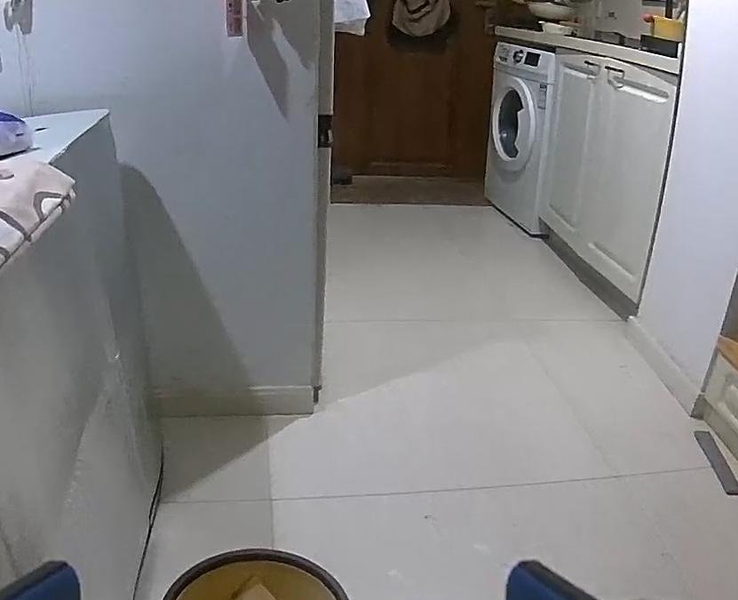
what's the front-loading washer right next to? white cabinets, under the counter
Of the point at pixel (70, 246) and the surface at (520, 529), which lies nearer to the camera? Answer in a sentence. The point at pixel (70, 246) is nearer.
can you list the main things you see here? there's a washing machine, white cabinets, a countertop with some dishes, a brown door, a round bin, a patterned cloth and a pale tiled floor.
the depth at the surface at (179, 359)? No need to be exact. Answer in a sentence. The surface at (179, 359) sits about 1.5m away.
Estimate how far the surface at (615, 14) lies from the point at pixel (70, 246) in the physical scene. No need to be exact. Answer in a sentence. I'd say 3.0m.
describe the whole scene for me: it's an indoor view across a pale tiled floor into what looks like a kitchen, with a brown door at the back. a white washing machine and cabinets line the right side under a counter with dishes on it. on the left there's a light-coloured unit with a patterned cloth on top, and the rim of a round bin shows at the bottom between two blue gripper tips.
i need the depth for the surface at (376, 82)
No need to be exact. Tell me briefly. Around 3.4m.
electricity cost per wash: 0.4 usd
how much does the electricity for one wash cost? 0.4 usd
